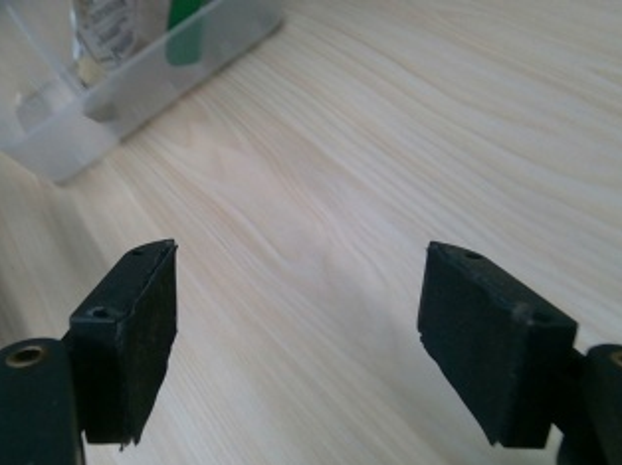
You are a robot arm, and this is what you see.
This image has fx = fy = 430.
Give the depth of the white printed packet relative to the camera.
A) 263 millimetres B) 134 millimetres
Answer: A
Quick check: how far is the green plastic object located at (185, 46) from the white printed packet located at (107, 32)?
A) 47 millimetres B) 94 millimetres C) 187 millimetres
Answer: A
